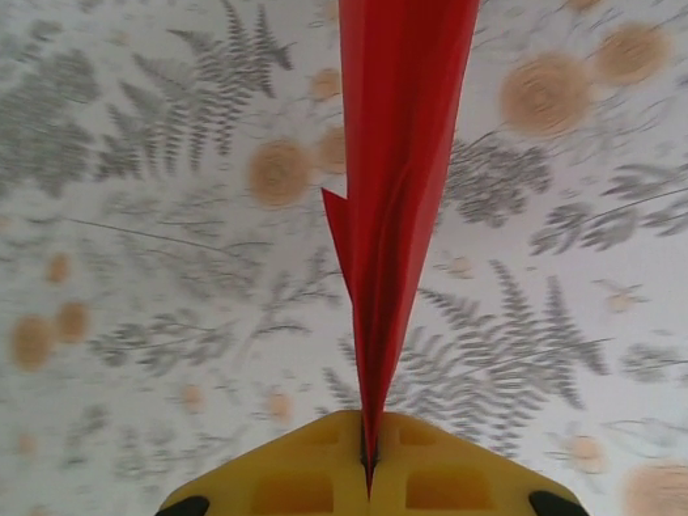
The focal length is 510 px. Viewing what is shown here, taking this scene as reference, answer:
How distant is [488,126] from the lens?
25.3 centimetres

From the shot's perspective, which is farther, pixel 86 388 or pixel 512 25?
pixel 86 388

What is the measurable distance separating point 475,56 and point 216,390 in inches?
9.20

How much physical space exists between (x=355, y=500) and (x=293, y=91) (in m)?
0.267

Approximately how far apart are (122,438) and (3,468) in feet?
0.355

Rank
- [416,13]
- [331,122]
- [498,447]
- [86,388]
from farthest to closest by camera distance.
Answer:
[86,388] → [331,122] → [498,447] → [416,13]

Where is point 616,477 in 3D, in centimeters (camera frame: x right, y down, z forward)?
(12.1, 9.7, 22.2)

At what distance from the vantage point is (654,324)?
8.70 inches

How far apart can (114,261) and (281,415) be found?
15.2 centimetres

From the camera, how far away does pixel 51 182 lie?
361mm

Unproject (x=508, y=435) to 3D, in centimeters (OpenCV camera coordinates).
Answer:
(7.8, 8.4, 24.0)

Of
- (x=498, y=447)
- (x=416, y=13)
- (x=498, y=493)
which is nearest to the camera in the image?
(x=498, y=493)

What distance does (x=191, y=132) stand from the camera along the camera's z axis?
0.320 m

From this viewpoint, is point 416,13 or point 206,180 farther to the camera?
point 206,180

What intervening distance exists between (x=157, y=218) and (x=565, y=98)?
0.806 feet

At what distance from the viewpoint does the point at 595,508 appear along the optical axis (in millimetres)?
225

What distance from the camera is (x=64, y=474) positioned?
0.338 metres

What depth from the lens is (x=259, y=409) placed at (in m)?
0.289

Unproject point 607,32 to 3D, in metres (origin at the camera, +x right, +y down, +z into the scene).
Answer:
(0.126, -0.108, 0.236)

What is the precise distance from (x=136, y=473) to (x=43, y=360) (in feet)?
0.345

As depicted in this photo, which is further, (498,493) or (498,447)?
(498,447)

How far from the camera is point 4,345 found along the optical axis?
366mm

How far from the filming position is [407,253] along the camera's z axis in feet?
0.312
